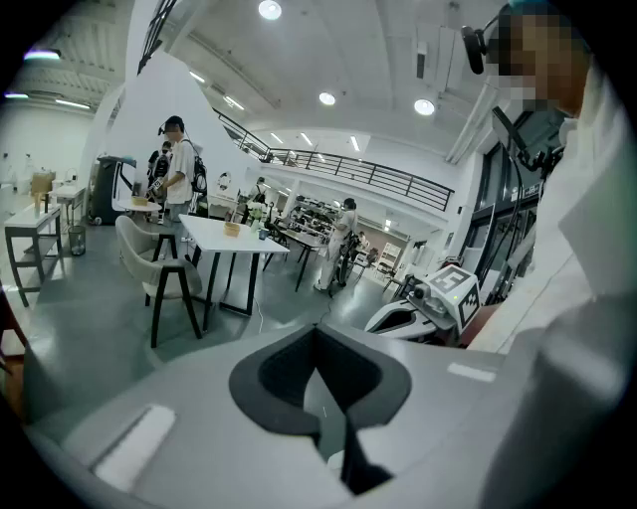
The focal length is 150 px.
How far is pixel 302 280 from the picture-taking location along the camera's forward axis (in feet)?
8.50

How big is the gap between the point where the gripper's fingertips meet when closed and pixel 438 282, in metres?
0.22

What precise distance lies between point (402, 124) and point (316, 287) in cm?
575.3

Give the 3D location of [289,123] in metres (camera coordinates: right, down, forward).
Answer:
(-1.083, -5.510, 5.246)

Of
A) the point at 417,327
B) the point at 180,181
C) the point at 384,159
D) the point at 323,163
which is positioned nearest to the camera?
the point at 417,327

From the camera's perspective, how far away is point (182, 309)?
100.2 centimetres

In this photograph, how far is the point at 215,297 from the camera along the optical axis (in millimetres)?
1341

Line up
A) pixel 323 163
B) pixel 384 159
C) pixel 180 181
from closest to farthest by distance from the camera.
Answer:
pixel 180 181 < pixel 384 159 < pixel 323 163

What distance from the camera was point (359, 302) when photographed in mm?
2617

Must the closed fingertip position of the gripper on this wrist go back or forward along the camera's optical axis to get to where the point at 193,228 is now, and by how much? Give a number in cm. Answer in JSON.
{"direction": "forward", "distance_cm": 69.9}

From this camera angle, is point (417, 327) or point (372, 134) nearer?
point (417, 327)

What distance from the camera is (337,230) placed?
245.6 cm

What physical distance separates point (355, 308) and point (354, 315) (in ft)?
0.76

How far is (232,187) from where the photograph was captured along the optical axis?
14.126ft

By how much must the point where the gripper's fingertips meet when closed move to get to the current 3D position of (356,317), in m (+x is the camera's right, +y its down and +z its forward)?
(0.614, 0.916, 1.956)

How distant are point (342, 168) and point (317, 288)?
4576 millimetres

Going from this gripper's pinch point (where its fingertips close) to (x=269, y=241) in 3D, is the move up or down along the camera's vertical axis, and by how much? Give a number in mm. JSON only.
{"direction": "up", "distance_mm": 149}

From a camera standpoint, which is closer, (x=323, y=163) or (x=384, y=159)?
(x=384, y=159)

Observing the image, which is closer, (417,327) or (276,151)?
(417,327)

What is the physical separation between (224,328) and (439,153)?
273.53 inches

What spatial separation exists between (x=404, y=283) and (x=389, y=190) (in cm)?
292.3

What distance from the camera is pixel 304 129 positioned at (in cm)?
535.1

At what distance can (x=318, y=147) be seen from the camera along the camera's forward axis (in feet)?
18.41

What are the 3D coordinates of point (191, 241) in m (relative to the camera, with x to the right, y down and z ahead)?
(-2.137, -0.190, 2.192)

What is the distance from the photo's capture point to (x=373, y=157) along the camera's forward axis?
4640mm

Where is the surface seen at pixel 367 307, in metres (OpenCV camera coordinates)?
(0.953, 1.002, 2.519)

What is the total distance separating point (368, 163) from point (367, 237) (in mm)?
3140
